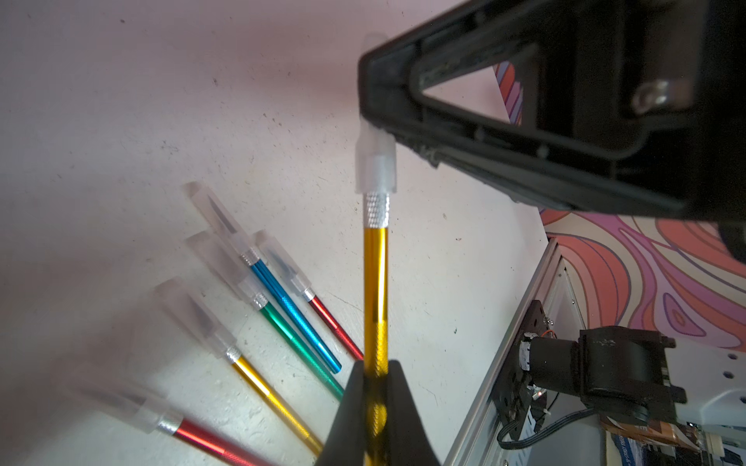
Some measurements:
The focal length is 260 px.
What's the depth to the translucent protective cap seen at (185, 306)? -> 13.8 cm
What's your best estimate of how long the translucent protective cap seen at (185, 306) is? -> 4.8 cm
